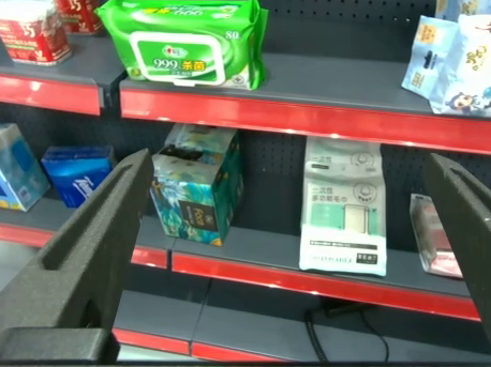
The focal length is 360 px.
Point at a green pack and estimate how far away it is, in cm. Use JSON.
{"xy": [187, 41], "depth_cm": 42.3}
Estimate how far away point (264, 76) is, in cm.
50.3
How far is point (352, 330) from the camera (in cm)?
97.9
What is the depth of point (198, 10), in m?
0.427
